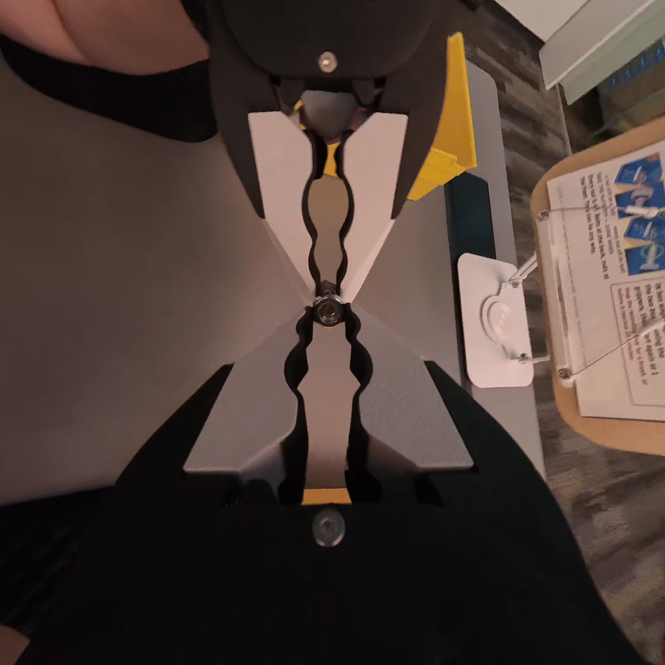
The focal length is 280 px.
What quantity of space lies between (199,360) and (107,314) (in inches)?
3.52

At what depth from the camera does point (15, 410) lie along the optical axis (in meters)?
0.223

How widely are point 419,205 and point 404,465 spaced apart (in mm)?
472

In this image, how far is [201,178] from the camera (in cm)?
31.3

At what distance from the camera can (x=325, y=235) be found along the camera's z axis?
371mm

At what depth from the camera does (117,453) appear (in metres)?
0.245

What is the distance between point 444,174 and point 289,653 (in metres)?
0.453

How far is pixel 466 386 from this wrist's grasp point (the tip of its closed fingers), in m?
0.366

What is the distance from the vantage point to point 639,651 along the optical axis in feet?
5.371

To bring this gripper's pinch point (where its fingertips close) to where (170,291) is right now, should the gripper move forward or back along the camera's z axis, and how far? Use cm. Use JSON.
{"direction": "forward", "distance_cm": 13.0}

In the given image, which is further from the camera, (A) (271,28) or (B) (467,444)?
(A) (271,28)

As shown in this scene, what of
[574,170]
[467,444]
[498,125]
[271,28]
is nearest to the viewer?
[467,444]

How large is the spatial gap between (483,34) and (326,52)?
3144 millimetres

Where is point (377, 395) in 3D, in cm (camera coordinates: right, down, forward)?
(1.3, 1.9, 8.3)

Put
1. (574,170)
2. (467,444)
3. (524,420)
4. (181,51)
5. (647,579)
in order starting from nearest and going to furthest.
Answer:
1. (467,444)
2. (181,51)
3. (574,170)
4. (524,420)
5. (647,579)

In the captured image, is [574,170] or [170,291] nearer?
[170,291]

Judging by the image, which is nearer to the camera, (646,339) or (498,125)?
(646,339)

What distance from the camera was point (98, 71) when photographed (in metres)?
0.267

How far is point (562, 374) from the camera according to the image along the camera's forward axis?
311 millimetres

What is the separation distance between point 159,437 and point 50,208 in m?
0.311

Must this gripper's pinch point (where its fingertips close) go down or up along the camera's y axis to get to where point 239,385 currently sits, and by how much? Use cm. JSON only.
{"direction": "down", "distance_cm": 3.0}

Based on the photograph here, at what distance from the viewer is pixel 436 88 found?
108mm

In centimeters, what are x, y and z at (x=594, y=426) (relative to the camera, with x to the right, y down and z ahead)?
(27.9, 10.0, 29.6)

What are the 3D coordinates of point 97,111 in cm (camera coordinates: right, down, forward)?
(-23.1, -21.8, 27.5)

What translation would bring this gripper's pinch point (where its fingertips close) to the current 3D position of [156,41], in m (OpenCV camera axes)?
(-0.136, -0.214, 0.065)

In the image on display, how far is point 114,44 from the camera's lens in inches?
8.87

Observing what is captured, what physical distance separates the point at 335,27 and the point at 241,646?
159 mm
